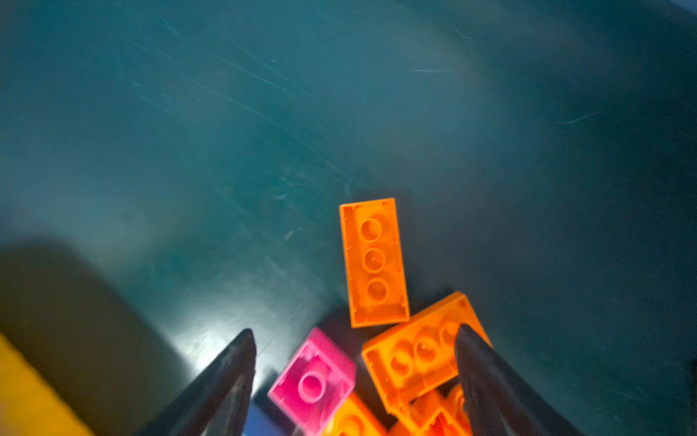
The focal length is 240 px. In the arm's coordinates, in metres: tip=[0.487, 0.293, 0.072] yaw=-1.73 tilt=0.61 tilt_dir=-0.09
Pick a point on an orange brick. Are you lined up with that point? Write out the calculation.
Orange brick: pixel (378, 303)
Going straight down, the gripper lands at: (350, 313)
Gap right in the image ≈ 0.015 m
Gap up in the image ≈ 0.005 m
Image right, in the arm's axes = (cos(yaw), sin(yaw)) = (cos(-1.73), sin(-1.73)) = (-0.159, -0.987)
Image up, in the arm's axes = (-sin(yaw), cos(yaw)) = (0.987, -0.159)
Move = gap right × image right + gap up × image up = 0.015 × (-0.159, -0.987) + 0.005 × (0.987, -0.159) = (0.003, -0.016) m
Target = tip + move = (0.487, 0.293) + (0.003, -0.016) = (0.490, 0.277) m
Length of the move = √(0.003² + (-0.016)²) = 0.016 m
Lined up (within 0.02 m)? 0.016 < 0.02, so yes
